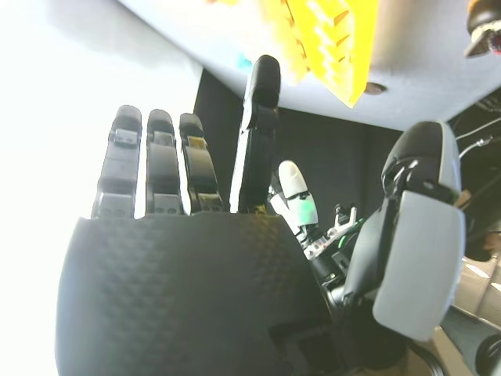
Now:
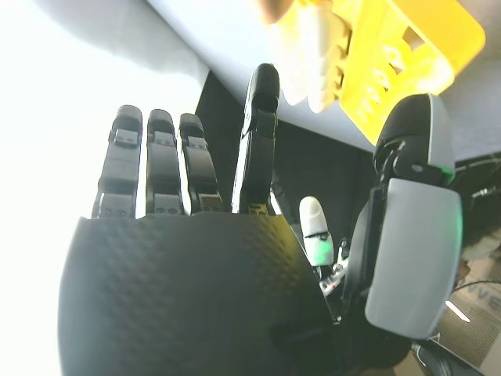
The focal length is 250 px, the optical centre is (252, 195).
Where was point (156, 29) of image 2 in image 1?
[145, 36]
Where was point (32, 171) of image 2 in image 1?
[52, 164]
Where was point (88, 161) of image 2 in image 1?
[98, 155]
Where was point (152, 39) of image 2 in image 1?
[143, 45]
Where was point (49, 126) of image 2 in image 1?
[63, 126]
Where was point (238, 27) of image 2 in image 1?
[209, 19]
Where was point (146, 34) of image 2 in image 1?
[137, 41]
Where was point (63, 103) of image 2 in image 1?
[73, 106]
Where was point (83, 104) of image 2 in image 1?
[89, 106]
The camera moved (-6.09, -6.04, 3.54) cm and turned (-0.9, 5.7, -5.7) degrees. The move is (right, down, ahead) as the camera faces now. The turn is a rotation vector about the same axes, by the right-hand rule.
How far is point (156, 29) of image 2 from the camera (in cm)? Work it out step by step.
Match in image 1: (145, 36)
Lens distortion: too large to triangulate
Depth ≈ 43.4 cm
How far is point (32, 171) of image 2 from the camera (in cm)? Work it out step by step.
Match in image 1: (52, 164)
Lens distortion: too large to triangulate
Depth ≈ 33.8 cm
